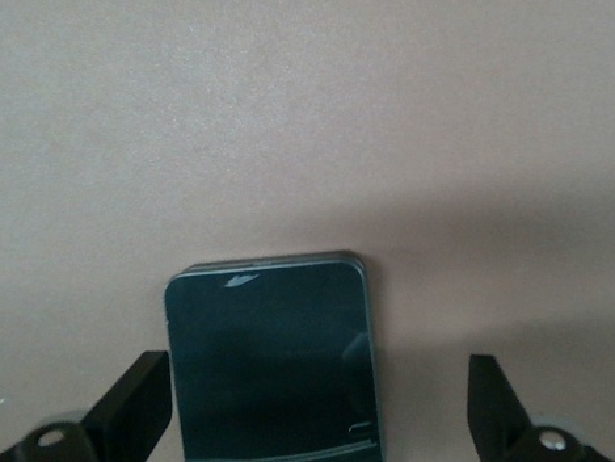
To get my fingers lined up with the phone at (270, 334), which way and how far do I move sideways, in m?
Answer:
left by 0.020 metres
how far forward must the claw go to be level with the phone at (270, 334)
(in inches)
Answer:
0.6 inches
